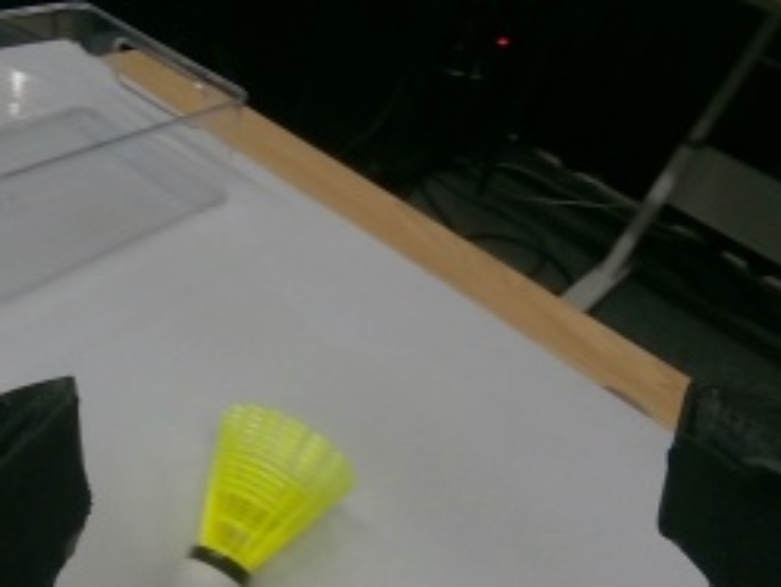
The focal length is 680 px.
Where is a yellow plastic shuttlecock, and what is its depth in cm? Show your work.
Pixel: (283, 475)
Endpoints: (185, 559), (310, 427)
Apparent size = √((310 − 185)² + (559 − 427)²) = 182 px
True size ≈ 7.0 cm
Depth = focal length × true size / apparent size = 680 × 7.0 / 182 = 26.2 cm
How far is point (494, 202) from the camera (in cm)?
192.9
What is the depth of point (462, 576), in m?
0.308
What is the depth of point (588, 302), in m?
1.680
